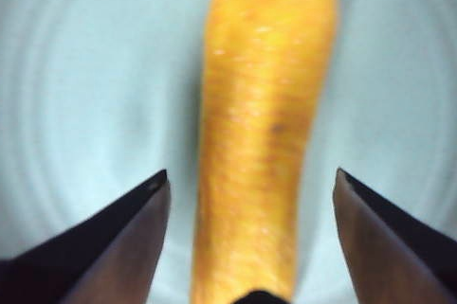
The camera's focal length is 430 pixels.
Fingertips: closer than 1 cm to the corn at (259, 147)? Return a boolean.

false

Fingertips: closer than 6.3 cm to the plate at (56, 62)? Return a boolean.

false

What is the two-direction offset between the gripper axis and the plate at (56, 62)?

6.8 cm to the left, then 3.0 cm up

